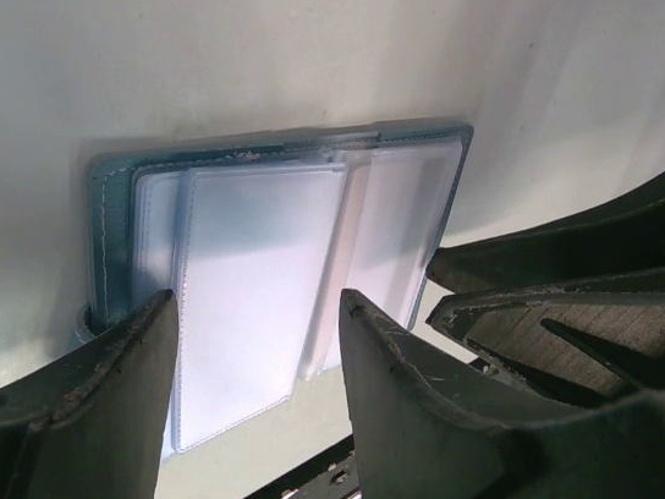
Can you tell how far the point at 652,153 is from the camera? Answer in metres.
About 0.415m
Tell me the distance from the camera to the point at 433,89. Answer in metres.
About 0.196m
distance from camera to the point at 25,83? Answer in metres.
About 0.099m
